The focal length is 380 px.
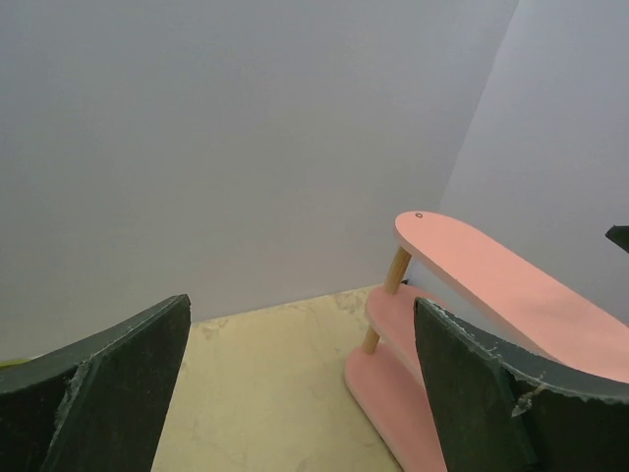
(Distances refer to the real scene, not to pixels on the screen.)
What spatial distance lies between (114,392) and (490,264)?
56.4cm

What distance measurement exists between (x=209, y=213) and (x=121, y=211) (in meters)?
0.151

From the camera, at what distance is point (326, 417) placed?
0.701 meters

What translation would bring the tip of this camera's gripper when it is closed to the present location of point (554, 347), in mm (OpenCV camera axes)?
(272, 97, 279)

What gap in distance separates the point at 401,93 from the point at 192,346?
2.228 ft

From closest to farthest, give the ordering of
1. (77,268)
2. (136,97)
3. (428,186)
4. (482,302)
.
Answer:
(482,302) → (136,97) → (77,268) → (428,186)

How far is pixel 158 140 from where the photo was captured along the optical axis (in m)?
0.603

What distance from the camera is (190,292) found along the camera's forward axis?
78.9cm

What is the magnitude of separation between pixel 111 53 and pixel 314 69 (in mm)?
320

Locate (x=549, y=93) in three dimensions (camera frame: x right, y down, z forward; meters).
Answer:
(0.484, -0.307, 0.801)

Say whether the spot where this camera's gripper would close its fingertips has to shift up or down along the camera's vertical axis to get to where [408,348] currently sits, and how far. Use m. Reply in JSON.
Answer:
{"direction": "down", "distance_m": 0.152}

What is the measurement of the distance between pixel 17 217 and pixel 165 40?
33.8 centimetres

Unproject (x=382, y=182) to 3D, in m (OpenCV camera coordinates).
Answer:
(0.147, -0.135, 0.913)

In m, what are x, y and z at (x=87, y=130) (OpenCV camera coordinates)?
(-0.335, -0.157, 0.546)

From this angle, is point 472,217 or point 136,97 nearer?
point 136,97

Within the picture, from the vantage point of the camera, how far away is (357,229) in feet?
3.130

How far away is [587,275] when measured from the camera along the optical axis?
0.776 metres

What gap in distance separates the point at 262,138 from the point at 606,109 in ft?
2.135

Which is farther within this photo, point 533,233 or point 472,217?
point 472,217

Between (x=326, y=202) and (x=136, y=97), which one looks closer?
(x=136, y=97)

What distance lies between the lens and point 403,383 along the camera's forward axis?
771 millimetres

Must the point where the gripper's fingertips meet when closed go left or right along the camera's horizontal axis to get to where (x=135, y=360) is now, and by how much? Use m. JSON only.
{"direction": "left", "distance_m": 0.042}

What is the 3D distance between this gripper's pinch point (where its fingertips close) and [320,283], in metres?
0.848

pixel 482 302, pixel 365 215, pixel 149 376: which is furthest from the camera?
pixel 365 215

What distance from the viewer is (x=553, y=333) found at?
0.449 metres

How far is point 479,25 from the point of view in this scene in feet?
2.675

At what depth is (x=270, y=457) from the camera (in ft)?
2.019
